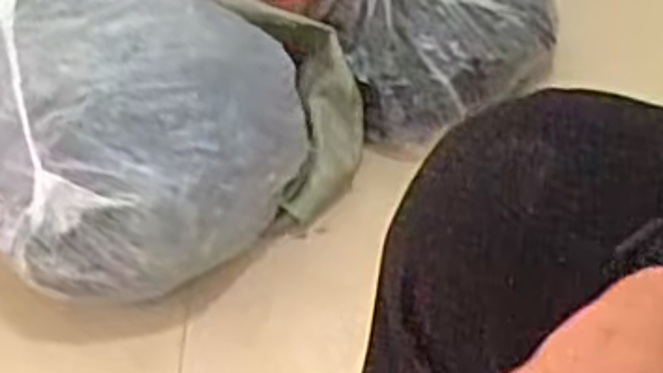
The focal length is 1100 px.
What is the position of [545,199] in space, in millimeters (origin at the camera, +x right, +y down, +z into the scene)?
(80, 5, 409)

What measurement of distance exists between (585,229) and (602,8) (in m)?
0.945

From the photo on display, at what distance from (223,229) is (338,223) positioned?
0.391 ft

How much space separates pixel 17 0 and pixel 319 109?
0.284 metres

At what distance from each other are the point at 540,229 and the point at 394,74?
2.087ft

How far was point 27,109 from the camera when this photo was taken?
912 millimetres

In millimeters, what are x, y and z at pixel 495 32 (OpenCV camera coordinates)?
(159, -149, 1058)

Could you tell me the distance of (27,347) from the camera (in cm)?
95.4

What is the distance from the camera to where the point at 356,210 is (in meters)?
1.014

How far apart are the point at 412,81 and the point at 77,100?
0.311m

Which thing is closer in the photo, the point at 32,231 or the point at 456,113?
the point at 32,231

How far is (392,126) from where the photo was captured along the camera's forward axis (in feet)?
3.508

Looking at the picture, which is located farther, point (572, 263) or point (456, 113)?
point (456, 113)

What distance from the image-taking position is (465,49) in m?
1.045

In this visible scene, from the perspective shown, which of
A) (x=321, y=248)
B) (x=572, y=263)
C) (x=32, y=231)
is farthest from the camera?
(x=321, y=248)

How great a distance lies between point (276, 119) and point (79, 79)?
0.556 ft

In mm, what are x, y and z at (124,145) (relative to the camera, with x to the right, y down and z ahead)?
(-164, -33, 890)

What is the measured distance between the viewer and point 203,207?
90.7 centimetres

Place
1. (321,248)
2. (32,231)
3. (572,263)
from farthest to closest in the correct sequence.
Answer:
1. (321,248)
2. (32,231)
3. (572,263)

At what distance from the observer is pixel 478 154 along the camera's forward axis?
1.324 feet

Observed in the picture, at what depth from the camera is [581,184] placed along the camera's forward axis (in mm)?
400

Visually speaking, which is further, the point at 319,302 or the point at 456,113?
the point at 456,113

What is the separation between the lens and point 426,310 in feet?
1.497
